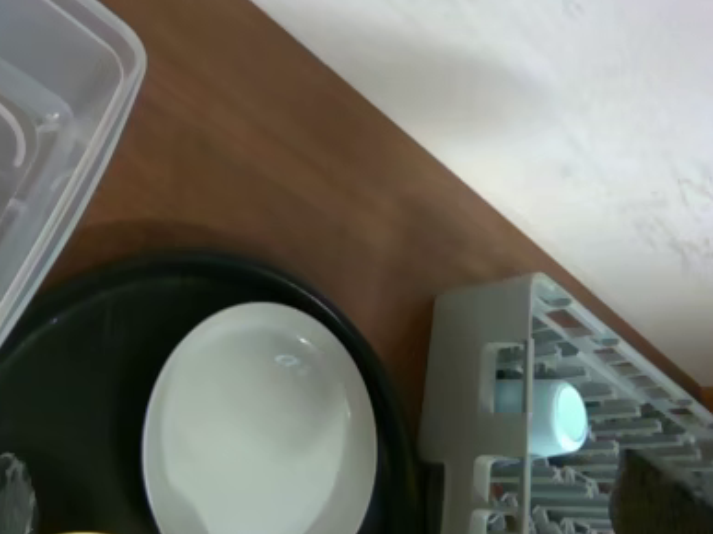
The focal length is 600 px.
Input: Which is closest to the camera between the surface at column 238, row 396 and the surface at column 520, row 146?
Output: The surface at column 238, row 396
Input: So which is further, the surface at column 601, row 520 or the surface at column 183, row 310?
Output: The surface at column 601, row 520
Input: Less than 20cm between the lens and the surface at column 207, row 24?
Output: No
Input: Find the distance between the surface at column 170, row 304 and the camera. Use centimeters.
Output: 38.5cm
Input: the depth at the surface at column 179, row 140? Use centimeters.
Output: 43.0cm
Input: Say how far the surface at column 183, row 310 is from the surface at column 170, row 304. Use centimeters.
Output: 1.0cm
